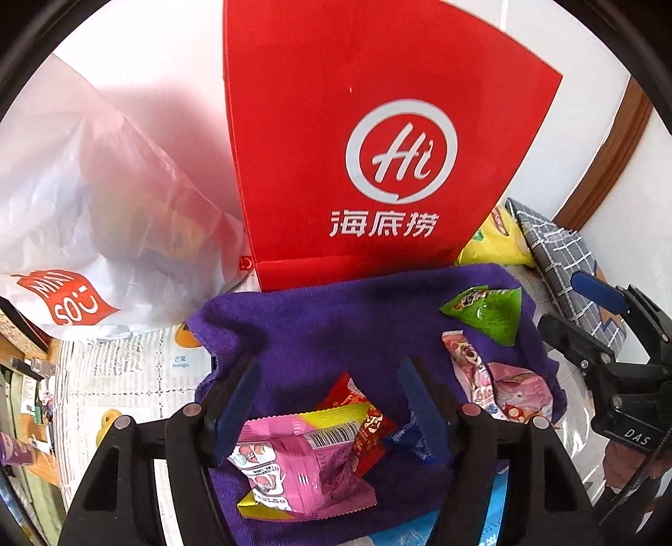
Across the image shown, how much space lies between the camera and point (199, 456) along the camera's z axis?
55mm

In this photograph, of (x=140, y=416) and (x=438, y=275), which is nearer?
(x=140, y=416)

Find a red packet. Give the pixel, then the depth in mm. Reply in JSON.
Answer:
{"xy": [374, 432], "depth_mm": 176}

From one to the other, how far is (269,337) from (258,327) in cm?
1.3

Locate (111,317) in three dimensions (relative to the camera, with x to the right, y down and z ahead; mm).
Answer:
(-183, 21, 156)

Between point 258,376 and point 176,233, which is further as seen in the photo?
point 176,233

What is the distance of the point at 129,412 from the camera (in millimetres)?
170

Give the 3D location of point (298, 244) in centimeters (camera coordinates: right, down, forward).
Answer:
(-2.7, -4.0, 21.0)

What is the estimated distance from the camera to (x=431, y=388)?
8.6 cm

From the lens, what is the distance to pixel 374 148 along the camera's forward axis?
146 millimetres

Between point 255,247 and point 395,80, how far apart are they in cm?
16.1

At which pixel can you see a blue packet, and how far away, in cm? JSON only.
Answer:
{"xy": [409, 440], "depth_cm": 17.5}

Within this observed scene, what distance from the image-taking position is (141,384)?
0.615 feet

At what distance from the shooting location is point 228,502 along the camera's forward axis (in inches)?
4.76

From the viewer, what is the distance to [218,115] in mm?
176

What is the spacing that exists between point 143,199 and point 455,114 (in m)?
0.21

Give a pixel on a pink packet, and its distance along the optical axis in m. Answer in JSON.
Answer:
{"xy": [293, 458], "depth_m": 0.122}

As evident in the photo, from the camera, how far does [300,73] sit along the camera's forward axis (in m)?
0.10

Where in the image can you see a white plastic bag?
(97, 219)

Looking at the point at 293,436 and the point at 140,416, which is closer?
the point at 293,436

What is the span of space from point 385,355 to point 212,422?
0.19 meters

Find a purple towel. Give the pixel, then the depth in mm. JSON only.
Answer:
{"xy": [336, 318], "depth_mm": 245}
